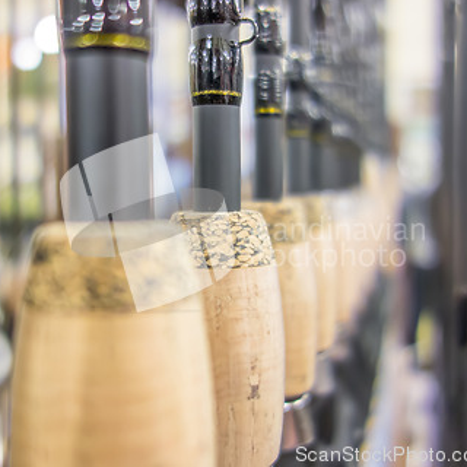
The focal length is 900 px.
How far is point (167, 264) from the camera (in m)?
0.140
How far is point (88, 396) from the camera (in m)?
0.137
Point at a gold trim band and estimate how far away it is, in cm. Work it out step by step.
Pixel: (108, 41)
Opposite edges: (66, 40), (149, 44)
Size in pixels = sqrt((149 - 66)^2 + (44 - 40)^2) = 83 px
True size ≈ 1.3 cm
Depth = focal length * true size / size in pixels = 900 * 1.3 / 83 = 14.1 cm
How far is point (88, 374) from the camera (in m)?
0.137
